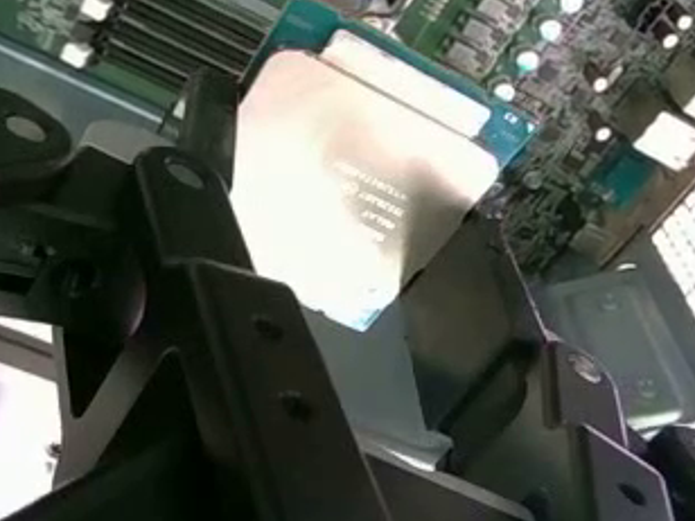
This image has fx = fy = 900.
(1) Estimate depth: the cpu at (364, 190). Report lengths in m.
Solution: 0.144m
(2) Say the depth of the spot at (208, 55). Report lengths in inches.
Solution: 13.2in
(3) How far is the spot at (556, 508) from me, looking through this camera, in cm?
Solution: 9.5cm
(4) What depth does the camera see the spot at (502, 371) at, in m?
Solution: 0.129m
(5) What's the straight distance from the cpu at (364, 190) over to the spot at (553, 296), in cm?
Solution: 21.9cm
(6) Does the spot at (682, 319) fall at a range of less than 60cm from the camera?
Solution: yes
